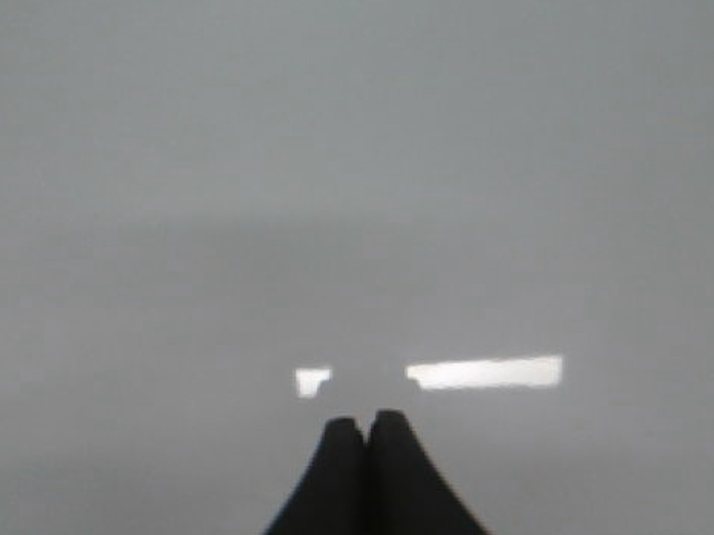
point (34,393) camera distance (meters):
0.219
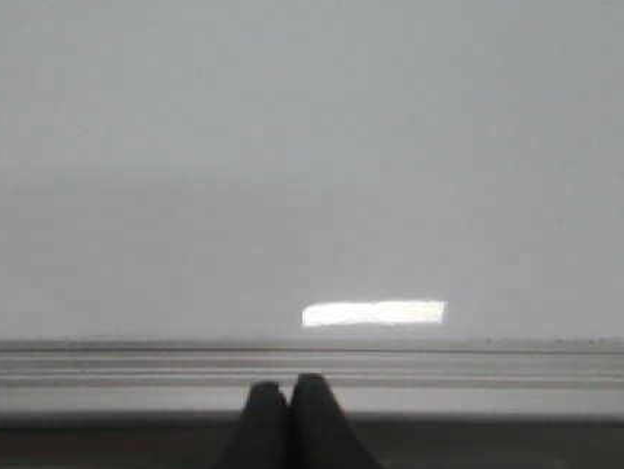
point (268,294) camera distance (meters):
0.184
